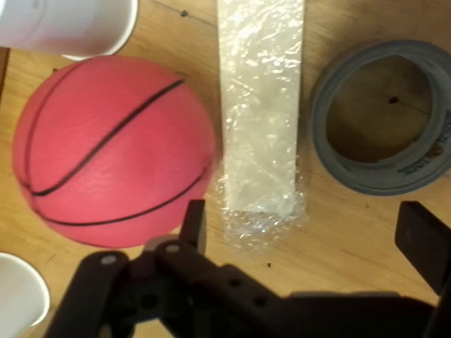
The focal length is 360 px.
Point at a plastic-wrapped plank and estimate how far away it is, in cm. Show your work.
Pixel: (260, 103)
Edges: (221, 114), (298, 114)
Apparent span = 298 − 221 = 77 px
Physical span ≈ 5.5 cm
Distance from the camera = focal length × physical span ÷ apparent span = 360 × 5.5 ÷ 77 = 25.7 cm
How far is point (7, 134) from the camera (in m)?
0.305
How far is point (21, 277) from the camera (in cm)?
33.9
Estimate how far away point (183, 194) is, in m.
0.201
